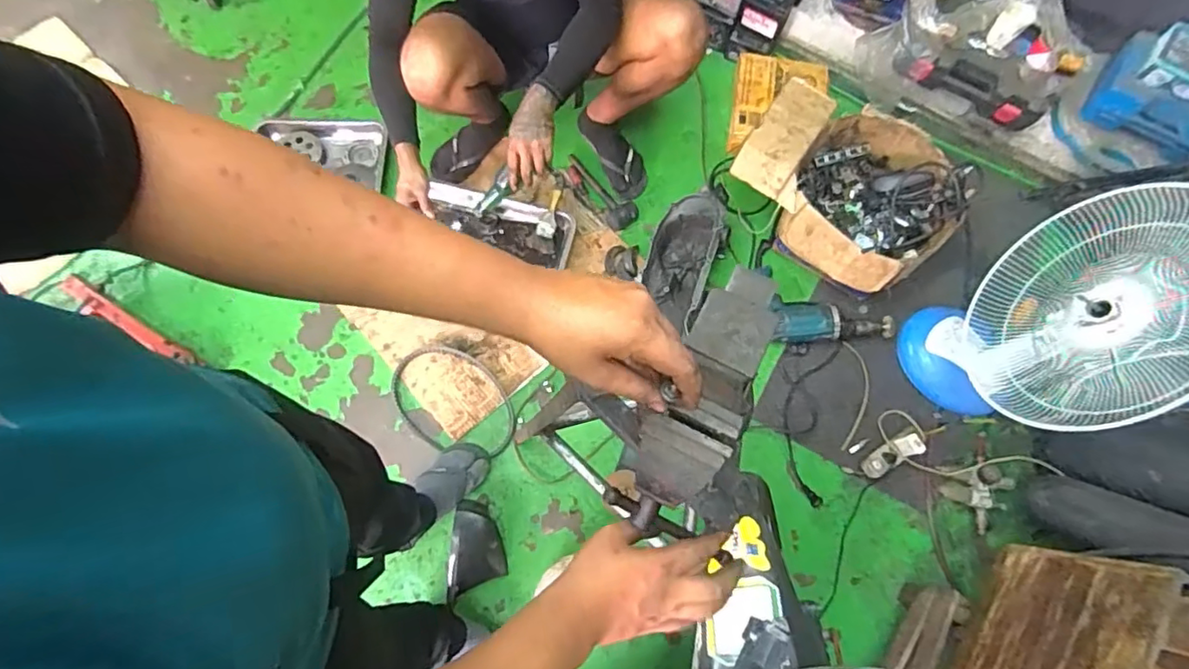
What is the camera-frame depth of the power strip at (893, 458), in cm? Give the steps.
Edges: (862, 472), (922, 438)
Real span parallel to the image plane ~ 15.2 cm
Span in the image = sqrt((922 - 862)**2 + (472 - 438)**2) = 69 px
Focal length ~ 590 px
Distance from the camera = focal length * real span / span in the image = 590 * 15.2 / 69 = 130.0 cm
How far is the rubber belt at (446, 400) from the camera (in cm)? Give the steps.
Edges: (395, 403), (512, 403)
Real span parallel to the image plane ~ 26.5 cm
Span in the image = 512 - 395 = 117 px
Distance from the camera = focal length * real span / span in the image = 590 * 26.5 / 117 = 133.6 cm
